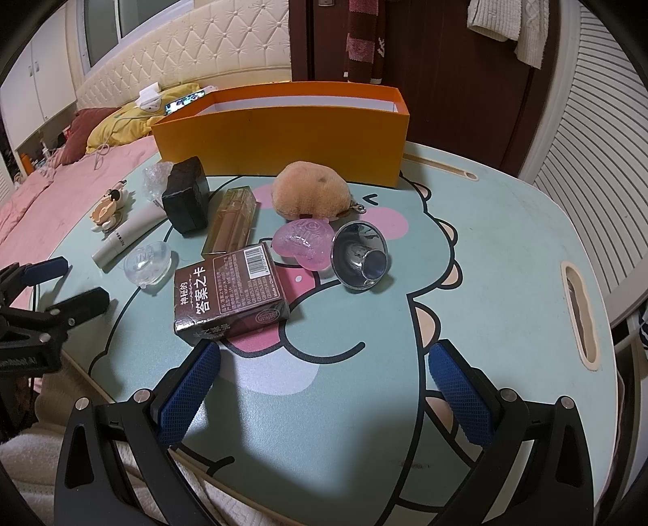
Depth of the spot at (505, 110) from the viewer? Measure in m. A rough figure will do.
0.47 m.
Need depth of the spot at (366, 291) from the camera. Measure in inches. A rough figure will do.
I'd say 5 in.
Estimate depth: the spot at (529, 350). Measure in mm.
Around 108 mm.
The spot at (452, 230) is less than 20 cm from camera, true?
Yes.
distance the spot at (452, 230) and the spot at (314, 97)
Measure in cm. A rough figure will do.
They're about 21 cm apart.
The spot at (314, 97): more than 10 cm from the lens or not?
Yes.
